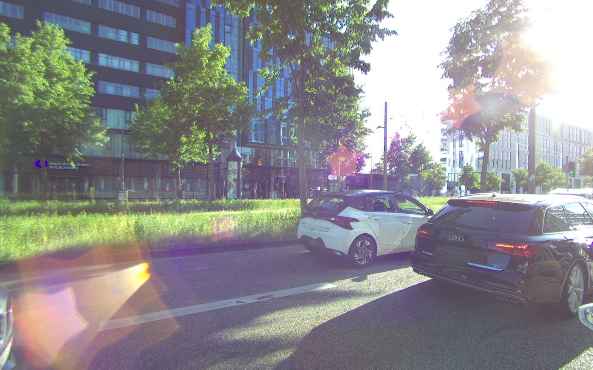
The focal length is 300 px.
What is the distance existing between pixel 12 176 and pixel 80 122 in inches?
734

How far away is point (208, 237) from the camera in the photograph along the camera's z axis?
7.28 meters

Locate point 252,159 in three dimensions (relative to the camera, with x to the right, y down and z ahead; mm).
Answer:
(-8859, -5180, 58224)

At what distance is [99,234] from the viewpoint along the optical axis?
601cm

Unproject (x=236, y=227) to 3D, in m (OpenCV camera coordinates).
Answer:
(-1.62, 1.01, 7.88)

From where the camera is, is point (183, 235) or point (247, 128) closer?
point (183, 235)

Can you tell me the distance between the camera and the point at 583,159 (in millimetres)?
52294

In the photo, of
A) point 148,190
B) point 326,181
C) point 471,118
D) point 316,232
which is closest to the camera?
point 316,232

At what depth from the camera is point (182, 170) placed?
42.2m

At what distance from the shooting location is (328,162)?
3664 centimetres

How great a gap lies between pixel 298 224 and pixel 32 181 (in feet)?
145

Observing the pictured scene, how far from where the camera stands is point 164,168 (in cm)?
4105

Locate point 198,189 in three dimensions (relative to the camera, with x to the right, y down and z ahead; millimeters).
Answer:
(-14324, 292, 43538)

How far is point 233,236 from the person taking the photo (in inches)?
292

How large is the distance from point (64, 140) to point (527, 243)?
1165 inches

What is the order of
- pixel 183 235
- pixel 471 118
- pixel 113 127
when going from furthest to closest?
pixel 113 127 → pixel 471 118 → pixel 183 235

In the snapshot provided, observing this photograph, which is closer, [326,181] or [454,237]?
[454,237]

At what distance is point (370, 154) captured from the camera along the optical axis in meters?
42.9

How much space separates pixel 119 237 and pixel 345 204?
478 centimetres

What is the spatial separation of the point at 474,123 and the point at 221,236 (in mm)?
14647

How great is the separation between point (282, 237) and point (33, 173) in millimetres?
39181

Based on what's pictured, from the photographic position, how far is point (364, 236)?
5.76m
